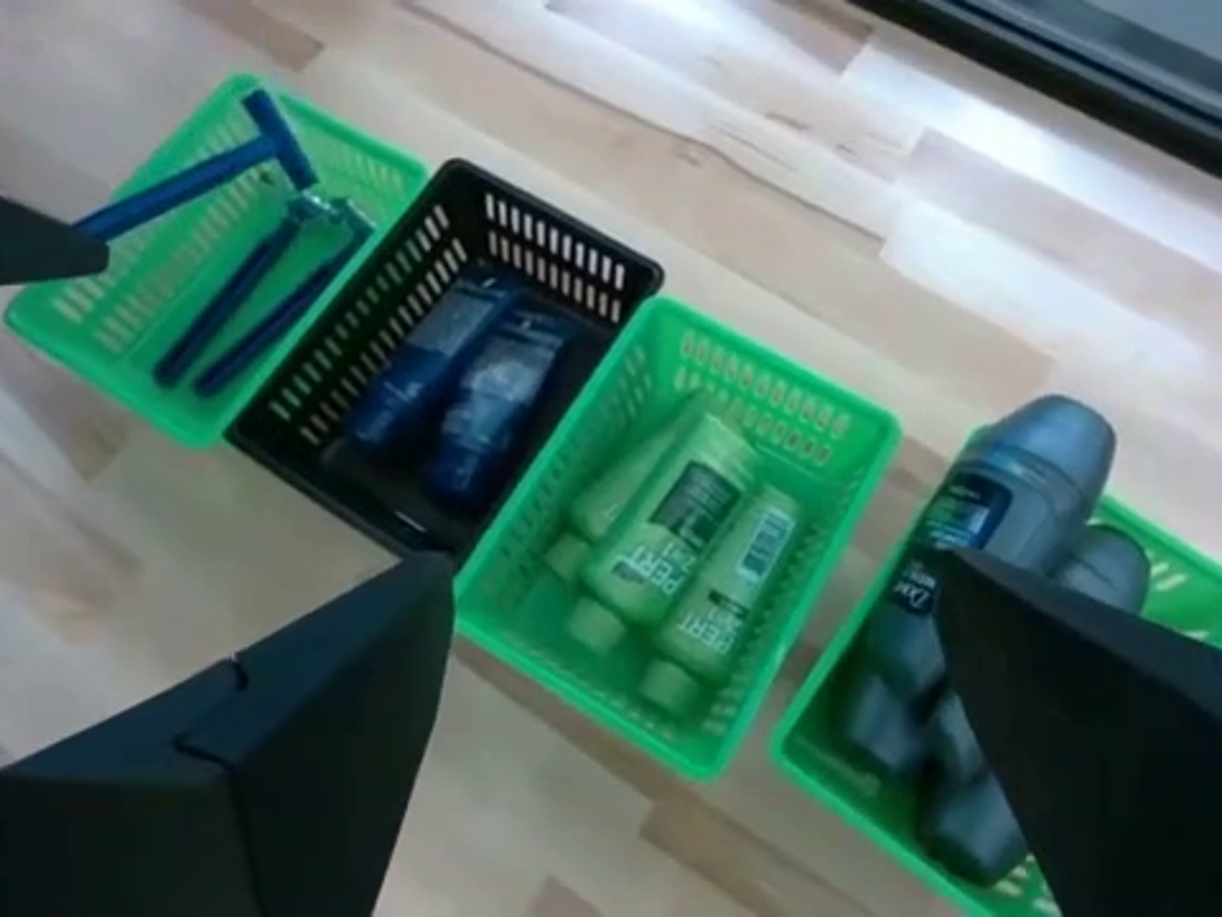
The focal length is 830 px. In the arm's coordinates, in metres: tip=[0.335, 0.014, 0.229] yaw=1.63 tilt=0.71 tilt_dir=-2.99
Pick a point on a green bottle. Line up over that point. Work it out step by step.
Green bottle: at (709, 622)
Going straight down, the gripper lands at: (706, 700)
Error right in the image ≈ 0.001 m
Error up in the image ≈ 0.028 m
Image right, in the arm's axes = (cos(yaw), sin(yaw)) = (cos(1.63), sin(1.63)) = (-0.059, 0.998)
Image up, in the arm's axes = (-sin(yaw), cos(yaw)) = (-0.998, -0.059)
Move = error right × image right + error up × image up = 0.001 × (-0.059, 0.998) + 0.028 × (-0.998, -0.059) = (-0.028, -0.001) m
Goal = tip + move = (0.335, 0.014) + (-0.028, -0.001) = (0.307, 0.013) m
Distance to move = √((-0.028)² + (-0.001)²) = 0.028 m
Lined up before the move (within 0.02 m)? 0.028 ≥ 0.02, so no
